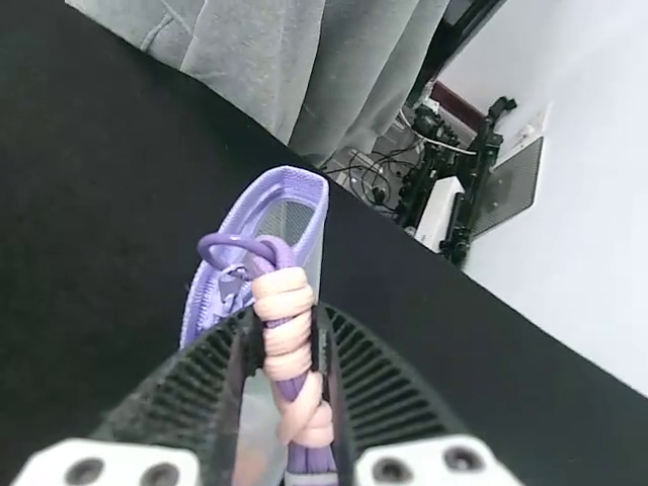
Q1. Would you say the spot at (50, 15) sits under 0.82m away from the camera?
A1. yes

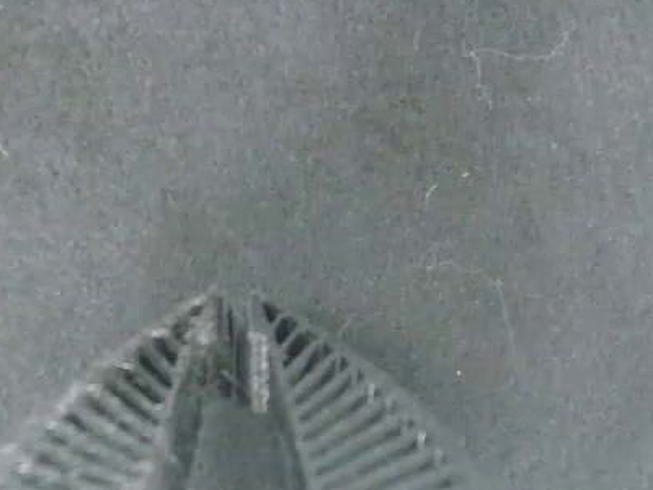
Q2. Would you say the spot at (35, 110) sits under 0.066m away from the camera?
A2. no

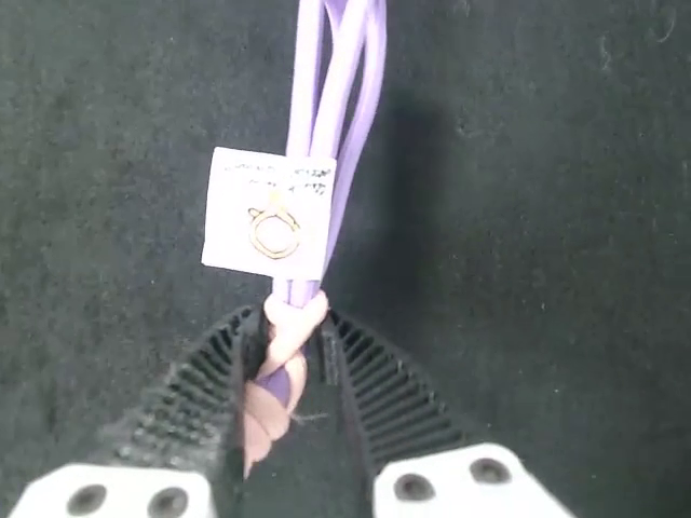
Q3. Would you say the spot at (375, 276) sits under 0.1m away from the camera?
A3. no

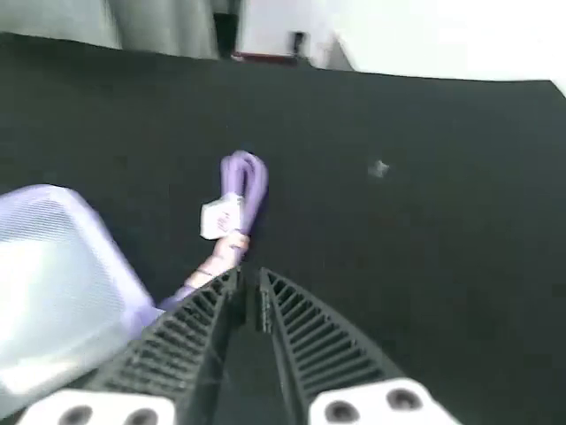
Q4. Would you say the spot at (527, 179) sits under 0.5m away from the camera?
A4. yes

